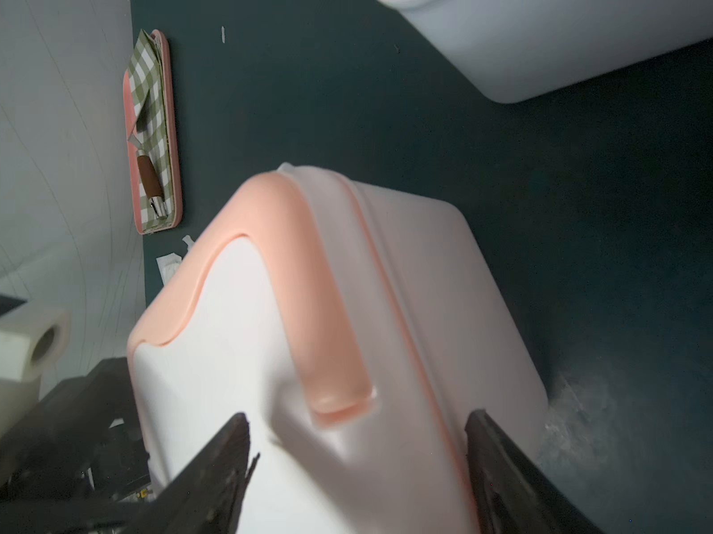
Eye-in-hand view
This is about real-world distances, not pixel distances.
**What's the straight distance from the spot at pixel x=227, y=459 over to the spot at pixel x=490, y=256? Reply in plain English.**
~186 mm

**Is the separation between the spot at pixel x=490, y=256 and the camera under 400 mm?**
yes

**The spot at pixel x=475, y=498 and the spot at pixel x=146, y=229: how much farther off is the second one? Reply in plain English.**
492 mm, approximately.

**Ranking the spot at pixel x=227, y=459 and the spot at pixel x=657, y=283 by distance from the camera, which comes out farther? Reply in plain English.**
The spot at pixel x=657, y=283 is the more distant one.

**If you stretched a string from the spot at pixel x=557, y=175 straight to the spot at pixel x=146, y=229, how long would it be? Reply in plain English.**
Around 670 mm, point to point.

**what is distance between the spot at pixel x=489, y=206 and the spot at pixel x=475, y=498
Reply in plain English.**
Roughly 164 mm in a straight line.

**The spot at pixel x=489, y=206: more than 110 mm from the lens or not?**
yes

